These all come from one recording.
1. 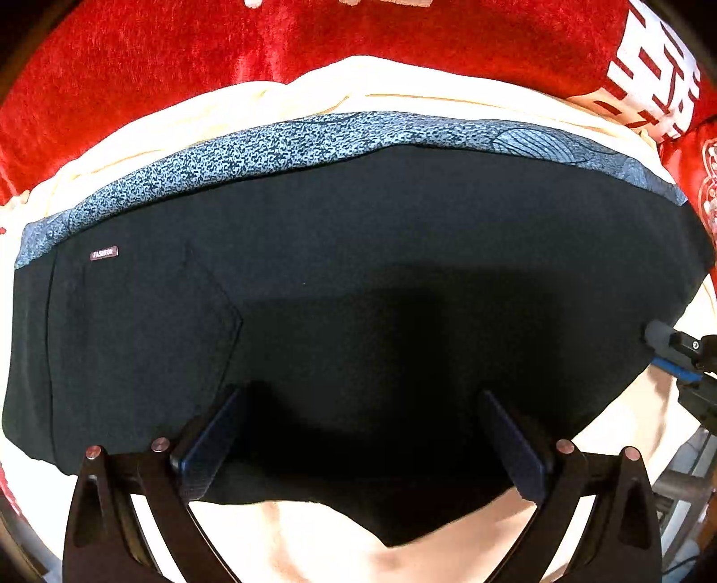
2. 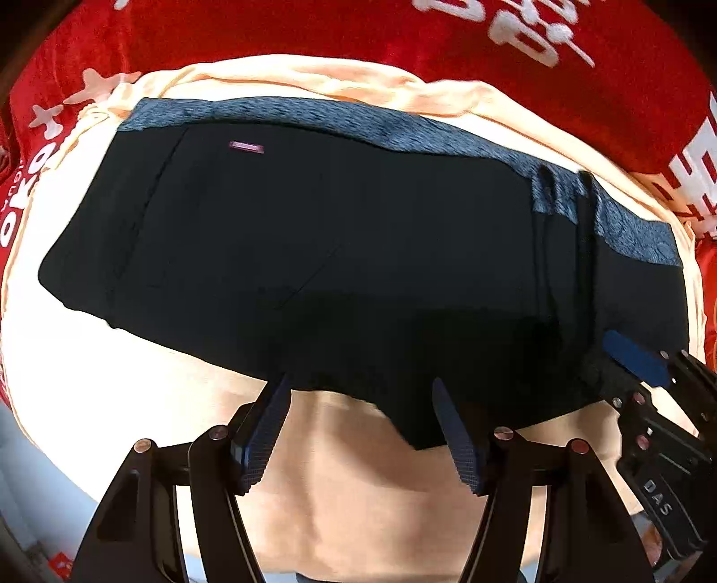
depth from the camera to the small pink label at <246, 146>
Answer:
I'd estimate 16.2 cm.
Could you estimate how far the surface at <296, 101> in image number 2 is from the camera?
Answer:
That's 16.5 cm.
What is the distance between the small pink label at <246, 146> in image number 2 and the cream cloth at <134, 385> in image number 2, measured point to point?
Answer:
Estimated: 19.1 cm.
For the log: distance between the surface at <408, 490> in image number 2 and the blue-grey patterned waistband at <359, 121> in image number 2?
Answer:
25.3 cm
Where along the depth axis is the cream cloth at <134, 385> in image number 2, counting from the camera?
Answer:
It's roughly 14.5 cm from the lens.
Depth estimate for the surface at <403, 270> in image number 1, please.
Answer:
Estimated at 11.9 cm.
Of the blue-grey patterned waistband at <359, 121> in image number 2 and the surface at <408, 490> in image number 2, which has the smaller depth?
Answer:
Pretty sure it's the surface at <408, 490> in image number 2.
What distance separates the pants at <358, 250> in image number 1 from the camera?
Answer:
12.0 cm or so.
